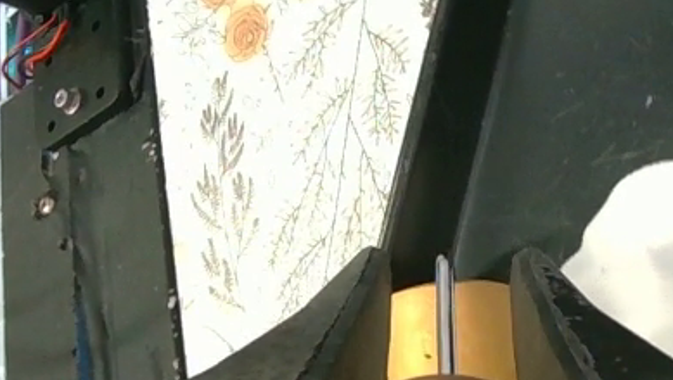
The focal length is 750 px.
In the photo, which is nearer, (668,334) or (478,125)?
(668,334)

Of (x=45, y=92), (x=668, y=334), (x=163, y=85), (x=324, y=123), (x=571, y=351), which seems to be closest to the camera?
(x=571, y=351)

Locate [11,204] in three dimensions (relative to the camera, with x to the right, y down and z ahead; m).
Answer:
(-0.172, 0.008, 0.432)

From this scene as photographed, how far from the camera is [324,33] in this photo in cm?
31.5

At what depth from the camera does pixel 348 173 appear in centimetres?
29.1

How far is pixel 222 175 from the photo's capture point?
1.106 ft

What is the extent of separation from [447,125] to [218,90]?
0.447 ft

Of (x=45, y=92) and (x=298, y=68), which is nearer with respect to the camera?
(x=298, y=68)

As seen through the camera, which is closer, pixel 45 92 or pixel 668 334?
pixel 668 334

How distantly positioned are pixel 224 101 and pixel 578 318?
0.266 meters

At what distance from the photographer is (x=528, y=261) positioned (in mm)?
131

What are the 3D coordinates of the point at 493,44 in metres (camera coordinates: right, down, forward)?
(0.055, -0.051, 0.256)

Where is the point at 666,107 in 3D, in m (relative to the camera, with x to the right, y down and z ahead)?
(0.101, -0.025, 0.216)

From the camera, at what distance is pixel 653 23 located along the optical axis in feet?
0.733

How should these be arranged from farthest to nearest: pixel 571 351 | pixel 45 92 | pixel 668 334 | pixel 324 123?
1. pixel 45 92
2. pixel 324 123
3. pixel 668 334
4. pixel 571 351

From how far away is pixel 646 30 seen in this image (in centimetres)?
22.5

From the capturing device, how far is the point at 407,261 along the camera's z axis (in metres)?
0.247

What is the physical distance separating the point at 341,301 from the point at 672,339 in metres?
0.128

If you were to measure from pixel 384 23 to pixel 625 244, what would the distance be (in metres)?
0.134

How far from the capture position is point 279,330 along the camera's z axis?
0.339 ft

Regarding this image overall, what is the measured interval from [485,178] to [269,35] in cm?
13.2

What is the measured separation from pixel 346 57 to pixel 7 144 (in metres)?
0.235

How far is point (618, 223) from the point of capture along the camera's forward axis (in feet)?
0.705
